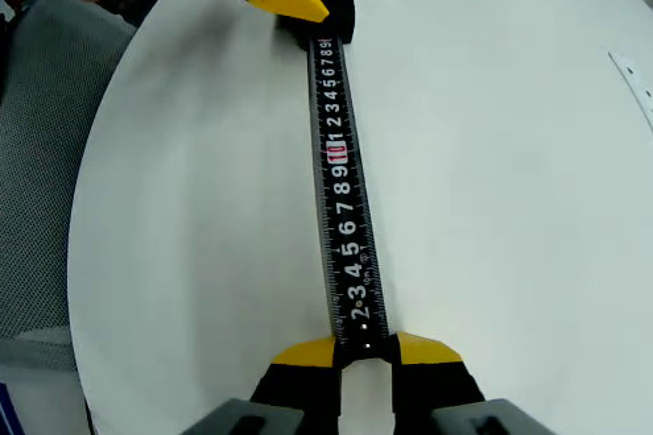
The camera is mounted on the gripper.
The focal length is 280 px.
Q: How wide do my fingers need to spread to hold the tape measure at pixel (348, 253)?
A: In reality, the tape measure at pixel (348, 253) is 2.2 centimeters wide.
